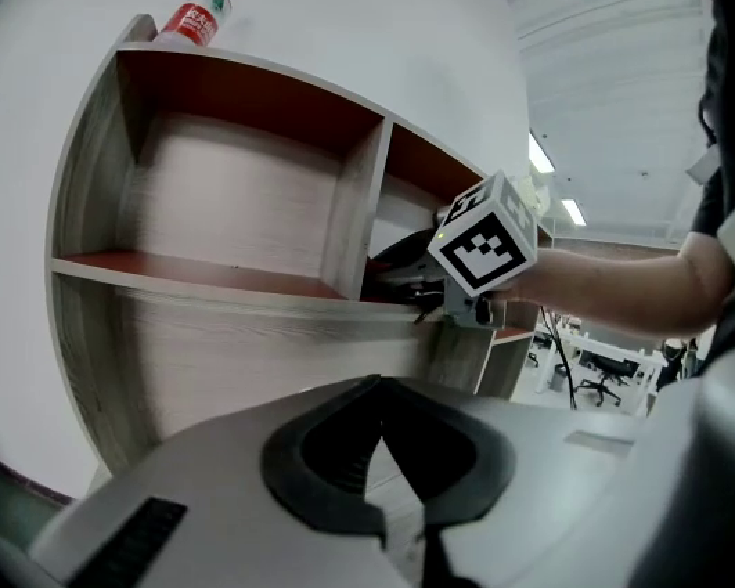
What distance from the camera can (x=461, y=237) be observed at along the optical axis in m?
0.147

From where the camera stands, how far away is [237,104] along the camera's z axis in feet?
0.559

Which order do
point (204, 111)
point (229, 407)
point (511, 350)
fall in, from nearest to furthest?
point (204, 111) < point (229, 407) < point (511, 350)

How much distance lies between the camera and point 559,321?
180.7cm

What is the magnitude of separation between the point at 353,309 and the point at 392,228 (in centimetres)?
20.9

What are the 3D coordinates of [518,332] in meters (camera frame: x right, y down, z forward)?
(0.390, 0.108, 0.472)

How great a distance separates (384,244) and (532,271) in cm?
24.2

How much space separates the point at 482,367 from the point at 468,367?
0.111ft

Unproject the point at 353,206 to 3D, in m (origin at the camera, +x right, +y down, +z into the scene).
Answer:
(-0.016, -0.101, 0.228)

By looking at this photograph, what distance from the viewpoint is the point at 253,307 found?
0.948ft

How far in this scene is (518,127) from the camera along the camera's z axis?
19.11 inches

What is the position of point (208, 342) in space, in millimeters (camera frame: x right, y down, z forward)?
(-237, 76, 270)

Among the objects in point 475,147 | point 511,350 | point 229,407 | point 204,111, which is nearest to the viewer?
point 204,111

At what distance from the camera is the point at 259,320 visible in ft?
0.979

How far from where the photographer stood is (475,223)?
0.136 metres

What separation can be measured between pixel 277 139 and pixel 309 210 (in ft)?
0.398

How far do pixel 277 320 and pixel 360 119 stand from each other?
11.75 inches

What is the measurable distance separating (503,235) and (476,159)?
43.7 centimetres

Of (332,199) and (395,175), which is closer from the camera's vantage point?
(332,199)

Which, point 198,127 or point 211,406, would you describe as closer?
point 198,127

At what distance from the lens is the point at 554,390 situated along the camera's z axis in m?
1.926

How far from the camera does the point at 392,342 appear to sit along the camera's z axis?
0.427m

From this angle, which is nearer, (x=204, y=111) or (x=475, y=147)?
(x=204, y=111)
